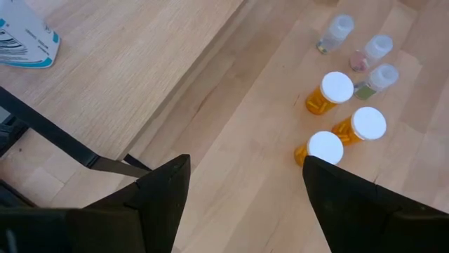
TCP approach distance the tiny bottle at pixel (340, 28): 275 mm
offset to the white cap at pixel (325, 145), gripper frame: 111 mm to the right, 58 mm down, 159 mm forward
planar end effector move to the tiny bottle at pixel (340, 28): 161 mm to the right, 82 mm up
